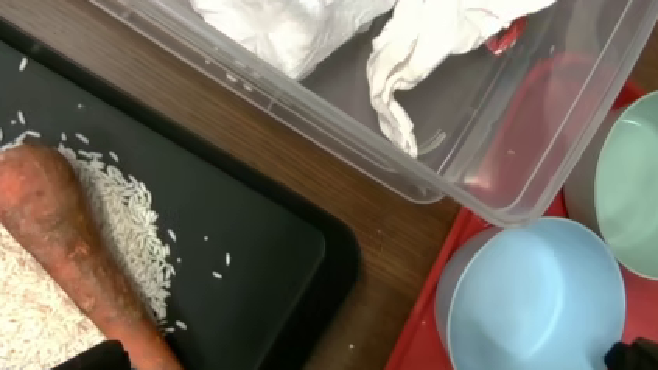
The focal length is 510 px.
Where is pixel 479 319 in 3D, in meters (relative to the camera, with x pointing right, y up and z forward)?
(0.098, -0.088, 0.319)

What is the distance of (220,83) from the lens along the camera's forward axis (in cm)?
28.0

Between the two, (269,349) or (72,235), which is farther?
(269,349)

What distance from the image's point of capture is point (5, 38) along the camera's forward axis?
0.26m

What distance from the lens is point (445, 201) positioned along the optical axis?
31.4 cm

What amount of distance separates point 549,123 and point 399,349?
0.543 ft

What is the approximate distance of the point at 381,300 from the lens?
1.014 ft

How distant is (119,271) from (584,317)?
27.5cm

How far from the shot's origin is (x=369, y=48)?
0.28m

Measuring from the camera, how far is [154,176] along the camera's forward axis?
0.28m

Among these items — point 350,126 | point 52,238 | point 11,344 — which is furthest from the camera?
point 11,344

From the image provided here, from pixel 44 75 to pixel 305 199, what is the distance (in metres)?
0.14

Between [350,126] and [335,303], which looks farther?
[335,303]

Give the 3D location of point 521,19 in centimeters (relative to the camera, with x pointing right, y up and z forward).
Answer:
(11.4, 9.8, 28.7)

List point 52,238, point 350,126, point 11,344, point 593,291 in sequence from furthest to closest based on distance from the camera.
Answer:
point 593,291
point 11,344
point 52,238
point 350,126

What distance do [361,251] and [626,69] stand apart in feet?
0.56

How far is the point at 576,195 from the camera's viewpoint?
0.31m

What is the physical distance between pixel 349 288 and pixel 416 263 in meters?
0.04

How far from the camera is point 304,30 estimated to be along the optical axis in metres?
0.25

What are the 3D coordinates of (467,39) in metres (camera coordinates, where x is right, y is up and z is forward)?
(0.078, 0.081, 0.277)

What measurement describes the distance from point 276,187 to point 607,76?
0.586ft

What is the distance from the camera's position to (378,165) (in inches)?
11.64

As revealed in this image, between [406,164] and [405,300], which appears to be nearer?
[406,164]
